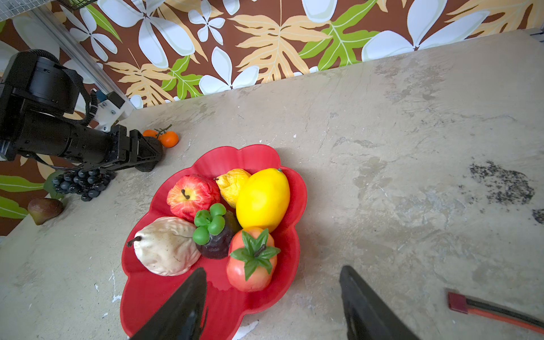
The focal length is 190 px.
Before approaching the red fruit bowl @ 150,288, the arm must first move fifteen centimetres left and fourteen centimetres down.
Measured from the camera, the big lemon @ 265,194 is twenty-two centimetres away.
